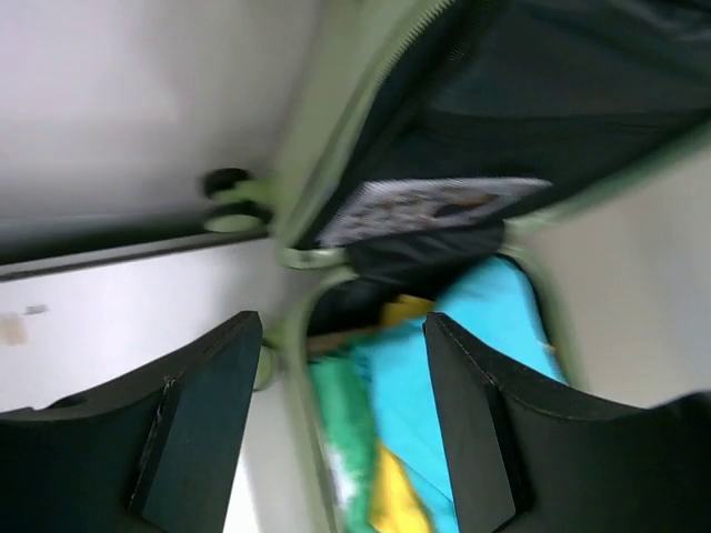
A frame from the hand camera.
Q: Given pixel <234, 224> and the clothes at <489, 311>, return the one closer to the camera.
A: Pixel <234, 224>
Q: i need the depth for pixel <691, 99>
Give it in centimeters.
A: 31.5 cm
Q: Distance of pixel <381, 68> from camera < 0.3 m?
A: Yes
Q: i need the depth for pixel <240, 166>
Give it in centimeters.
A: 41.7 cm
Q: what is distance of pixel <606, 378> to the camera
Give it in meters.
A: 0.686 m
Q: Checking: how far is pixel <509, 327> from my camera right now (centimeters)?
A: 51.9 cm
